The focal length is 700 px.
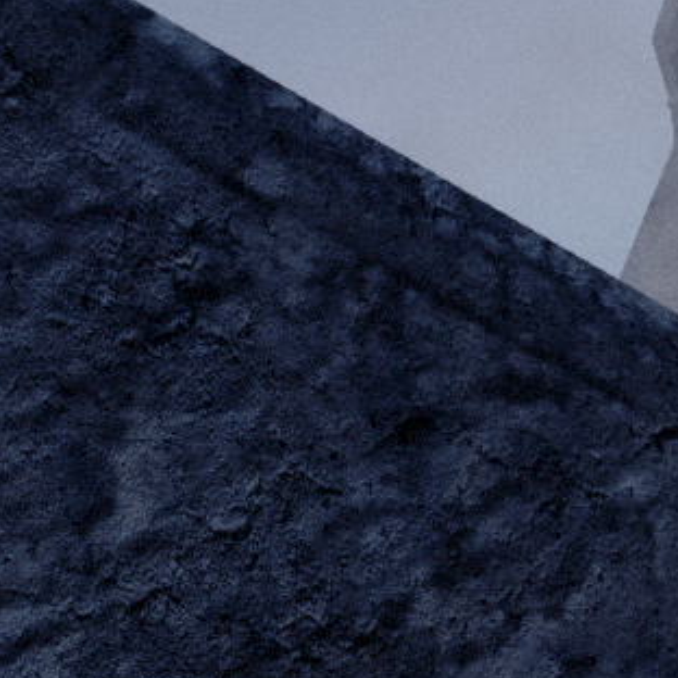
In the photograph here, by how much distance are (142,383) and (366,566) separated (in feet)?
2.00

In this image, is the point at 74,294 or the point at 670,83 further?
the point at 670,83

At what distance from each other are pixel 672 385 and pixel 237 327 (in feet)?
3.37

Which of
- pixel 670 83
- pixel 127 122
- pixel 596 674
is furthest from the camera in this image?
pixel 670 83

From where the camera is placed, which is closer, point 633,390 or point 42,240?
point 42,240

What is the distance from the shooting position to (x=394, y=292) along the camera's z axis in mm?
1550

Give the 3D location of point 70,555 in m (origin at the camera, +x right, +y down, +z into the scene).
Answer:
(-0.53, 0.43, 1.35)

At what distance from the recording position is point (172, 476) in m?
1.41

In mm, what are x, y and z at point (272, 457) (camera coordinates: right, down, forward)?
(-142, 249, 1456)

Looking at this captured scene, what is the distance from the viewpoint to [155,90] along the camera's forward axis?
1491 millimetres

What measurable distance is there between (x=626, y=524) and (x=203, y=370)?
3.35 ft

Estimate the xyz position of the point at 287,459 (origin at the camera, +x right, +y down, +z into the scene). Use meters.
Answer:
(-0.11, 0.25, 1.46)

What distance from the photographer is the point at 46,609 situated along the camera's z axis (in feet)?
4.38

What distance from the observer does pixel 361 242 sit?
1.55m

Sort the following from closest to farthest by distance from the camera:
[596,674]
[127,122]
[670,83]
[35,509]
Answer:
[35,509] < [127,122] < [596,674] < [670,83]

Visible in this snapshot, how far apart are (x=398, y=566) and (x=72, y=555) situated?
67cm

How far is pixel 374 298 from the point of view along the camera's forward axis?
1.54m

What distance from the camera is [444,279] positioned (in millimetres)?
1577

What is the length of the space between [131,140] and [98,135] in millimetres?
67

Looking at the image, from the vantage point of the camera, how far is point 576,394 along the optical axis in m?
1.62

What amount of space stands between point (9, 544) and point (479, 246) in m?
1.19

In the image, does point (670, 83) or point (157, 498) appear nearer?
point (157, 498)

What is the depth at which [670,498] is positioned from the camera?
1.64m
